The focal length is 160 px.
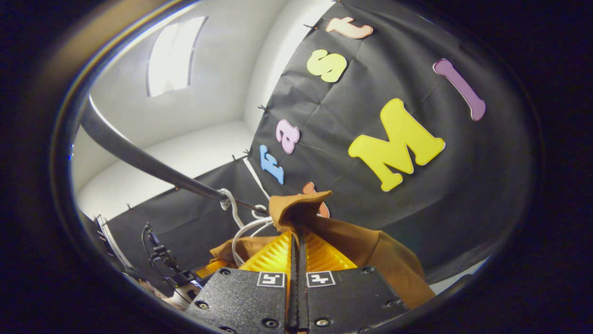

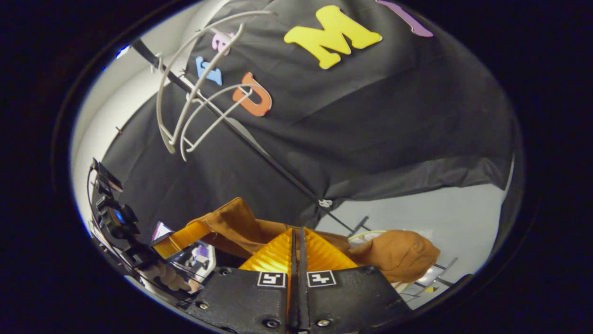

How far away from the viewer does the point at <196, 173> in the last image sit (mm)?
1033 millimetres.

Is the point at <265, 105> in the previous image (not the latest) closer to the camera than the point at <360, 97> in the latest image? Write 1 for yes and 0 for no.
0

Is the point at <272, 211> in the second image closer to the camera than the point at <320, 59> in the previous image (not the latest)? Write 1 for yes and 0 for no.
0

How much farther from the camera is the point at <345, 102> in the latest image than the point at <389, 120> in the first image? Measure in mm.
124 millimetres.

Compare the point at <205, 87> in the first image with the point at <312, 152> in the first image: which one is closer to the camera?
The point at <312, 152> in the first image.

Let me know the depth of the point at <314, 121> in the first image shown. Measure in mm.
781 millimetres.

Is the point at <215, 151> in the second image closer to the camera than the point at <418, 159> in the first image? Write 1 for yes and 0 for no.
0

